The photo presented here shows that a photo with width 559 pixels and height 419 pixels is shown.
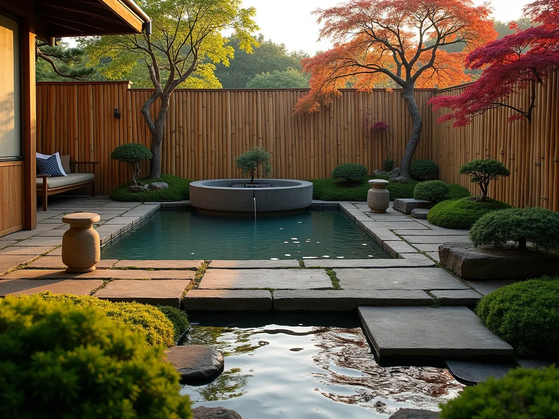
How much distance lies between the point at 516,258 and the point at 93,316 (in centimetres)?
372

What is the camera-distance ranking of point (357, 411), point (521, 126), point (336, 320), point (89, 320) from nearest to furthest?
point (89, 320) → point (357, 411) → point (336, 320) → point (521, 126)

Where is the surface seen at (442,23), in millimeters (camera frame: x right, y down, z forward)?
(3085, -3529, 10562)

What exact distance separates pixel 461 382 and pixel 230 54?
10833mm

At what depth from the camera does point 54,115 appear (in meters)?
11.7

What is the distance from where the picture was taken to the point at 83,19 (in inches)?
284

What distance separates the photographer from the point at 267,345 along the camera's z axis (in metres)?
3.35

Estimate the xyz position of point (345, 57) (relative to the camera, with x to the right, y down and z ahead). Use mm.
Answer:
(1299, -2989, 10930)

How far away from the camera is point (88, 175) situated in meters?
10.9

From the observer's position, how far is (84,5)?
6.52m

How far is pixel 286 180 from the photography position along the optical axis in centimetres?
1097

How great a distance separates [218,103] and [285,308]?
8.55m

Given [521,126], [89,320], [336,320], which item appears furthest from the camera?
[521,126]

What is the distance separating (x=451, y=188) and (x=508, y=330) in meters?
7.21

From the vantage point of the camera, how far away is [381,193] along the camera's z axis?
8.76m

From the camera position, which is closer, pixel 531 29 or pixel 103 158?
pixel 531 29

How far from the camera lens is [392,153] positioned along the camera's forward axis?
475 inches

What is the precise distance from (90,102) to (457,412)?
37.3 feet

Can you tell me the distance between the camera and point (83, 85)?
11.6m

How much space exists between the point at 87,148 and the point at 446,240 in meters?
8.20

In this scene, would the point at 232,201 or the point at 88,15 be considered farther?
the point at 232,201

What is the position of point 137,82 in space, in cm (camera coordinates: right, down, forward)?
(-573, -512, 2250)

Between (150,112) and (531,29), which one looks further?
(150,112)
